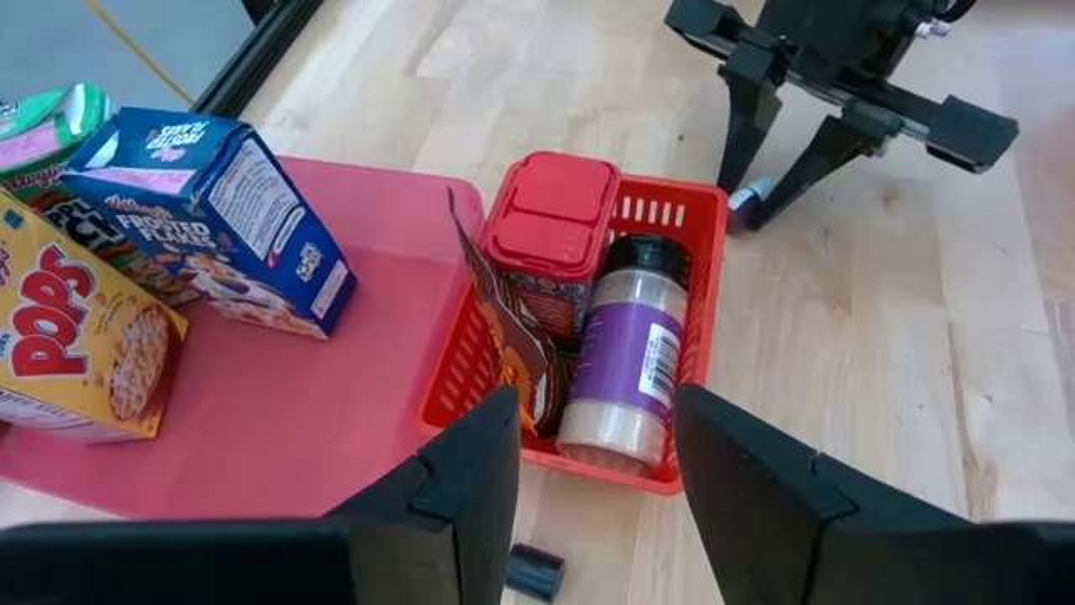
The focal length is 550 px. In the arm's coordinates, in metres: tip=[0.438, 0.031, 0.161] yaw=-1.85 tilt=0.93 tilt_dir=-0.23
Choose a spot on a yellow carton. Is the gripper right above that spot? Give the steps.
Yellow carton: at (76, 343)
Spot straight below the gripper: (589, 545)
Gap right in the image ≈ -0.236 m
Gap up in the image ≈ 0.079 m
Image right, in the arm's axes = (cos(yaw), sin(yaw)) = (cos(-1.85), sin(-1.85)) = (-0.276, -0.961)
Image up, in the arm's axes = (-sin(yaw), cos(yaw)) = (0.961, -0.276)
Move = gap right × image right + gap up × image up = -0.236 × (-0.276, -0.961) + 0.079 × (0.961, -0.276) = (0.141, 0.205) m
Target = tip + move = (0.438, 0.031) + (0.141, 0.205) = (0.579, 0.236) m
Distance to move = √(0.141² + 0.205²) = 0.249 m
Lined up (within 0.02 m)? 0.249 ≥ 0.02, so no
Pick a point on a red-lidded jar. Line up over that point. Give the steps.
Red-lidded jar: at (550, 227)
Spot straight below the gripper: (589, 545)
Gap right in the image ≈ -0.012 m
Gap up in the image ≈ 0.111 m
Image right, in the arm's axes = (cos(yaw), sin(yaw)) = (cos(-1.85), sin(-1.85)) = (-0.276, -0.961)
Image up, in the arm's axes = (-sin(yaw), cos(yaw)) = (0.961, -0.276)
Move = gap right × image right + gap up × image up = -0.012 × (-0.276, -0.961) + 0.111 × (0.961, -0.276) = (0.110, -0.019) m
Target = tip + move = (0.438, 0.031) + (0.110, -0.019) = (0.548, 0.012) m
Distance to move = √(0.110² + (-0.019)²) = 0.112 m
Lined up to begin with (within 0.02 m)? 0.112 ≥ 0.02, so no
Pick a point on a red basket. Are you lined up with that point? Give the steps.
Red basket: at (672, 220)
Spot straight below the gripper: (589, 545)
Gap right in the image ≈ 0.050 m
Gap up in the image ≈ 0.149 m
Image right, in the arm's axes = (cos(yaw), sin(yaw)) = (cos(-1.85), sin(-1.85)) = (-0.276, -0.961)
Image up, in the arm's axes = (-sin(yaw), cos(yaw)) = (0.961, -0.276)
Move = gap right × image right + gap up × image up = 0.050 × (-0.276, -0.961) + 0.149 × (0.961, -0.276) = (0.129, -0.089) m
Target = tip + move = (0.438, 0.031) + (0.129, -0.089) = (0.567, -0.058) m
Distance to move = √(0.129² + (-0.089)²) = 0.157 m
Lined up (within 0.02 m)? 0.157 ≥ 0.02, so no
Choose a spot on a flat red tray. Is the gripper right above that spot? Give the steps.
Flat red tray: at (321, 387)
Spot straight below the gripper: (589, 545)
Gap right in the image ≈ -0.143 m
Gap up in the image ≈ 0.083 m
Image right, in the arm's axes = (cos(yaw), sin(yaw)) = (cos(-1.85), sin(-1.85)) = (-0.276, -0.961)
Image up, in the arm's axes = (-sin(yaw), cos(yaw)) = (0.961, -0.276)
Move = gap right × image right + gap up × image up = -0.143 × (-0.276, -0.961) + 0.083 × (0.961, -0.276) = (0.119, 0.115) m
Target = tip + move = (0.438, 0.031) + (0.119, 0.115) = (0.557, 0.146) m
Distance to move = √(0.119² + 0.115²) = 0.165 m
Lined up (within 0.02 m)? 0.165 ≥ 0.02, so no
